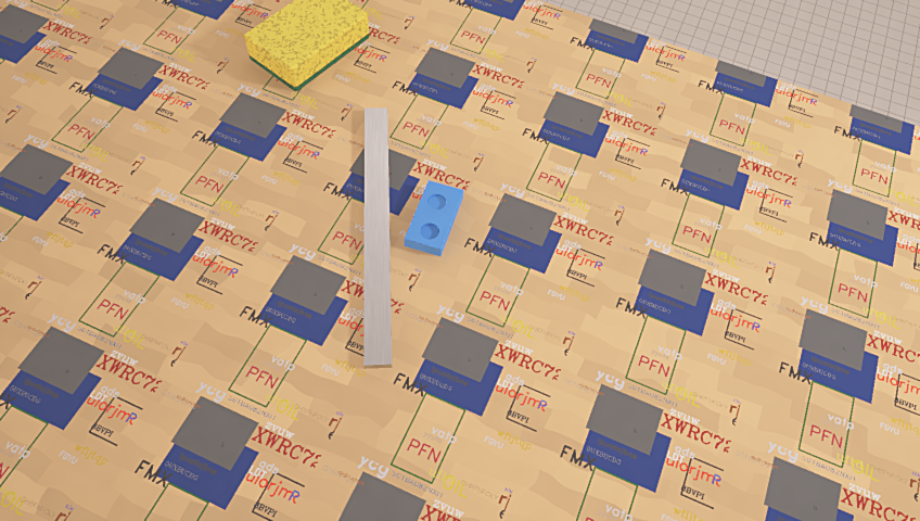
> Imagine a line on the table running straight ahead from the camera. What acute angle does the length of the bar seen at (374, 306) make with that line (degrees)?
8
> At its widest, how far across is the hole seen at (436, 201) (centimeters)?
1.8
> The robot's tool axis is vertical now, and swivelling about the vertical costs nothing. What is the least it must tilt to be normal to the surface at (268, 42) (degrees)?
1
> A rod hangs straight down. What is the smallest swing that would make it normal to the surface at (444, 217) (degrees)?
0
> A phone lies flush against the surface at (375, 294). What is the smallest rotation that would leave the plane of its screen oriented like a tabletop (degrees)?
0
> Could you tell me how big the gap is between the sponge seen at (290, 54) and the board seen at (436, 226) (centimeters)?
18.6
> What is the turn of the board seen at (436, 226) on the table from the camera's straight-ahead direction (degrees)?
13
